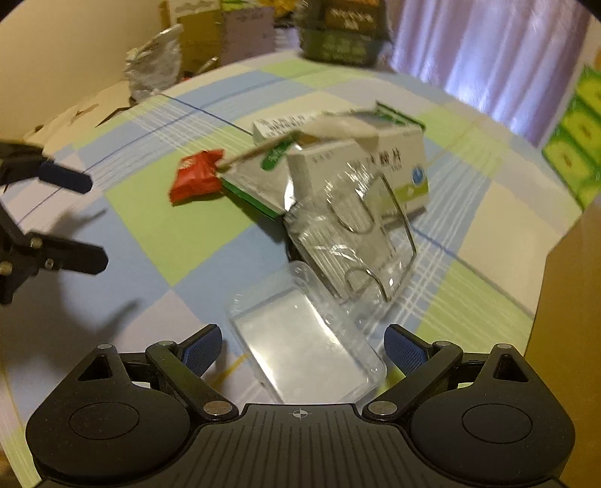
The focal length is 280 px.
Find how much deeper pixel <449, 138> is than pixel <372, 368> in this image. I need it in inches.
7.0 in

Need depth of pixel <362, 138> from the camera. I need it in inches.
6.9 in

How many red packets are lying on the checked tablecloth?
There is one red packet on the tablecloth.

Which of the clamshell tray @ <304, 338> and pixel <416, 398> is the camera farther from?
The clamshell tray @ <304, 338>

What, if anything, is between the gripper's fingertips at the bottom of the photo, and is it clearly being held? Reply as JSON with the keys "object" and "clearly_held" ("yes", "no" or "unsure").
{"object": "clear plastic container", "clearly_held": "unsure"}

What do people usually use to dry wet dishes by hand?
A tea towel.

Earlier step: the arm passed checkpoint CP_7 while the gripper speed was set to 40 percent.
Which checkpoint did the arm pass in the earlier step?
The arm passed checkpoint CP_7.

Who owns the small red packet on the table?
Can't tell from the photo.

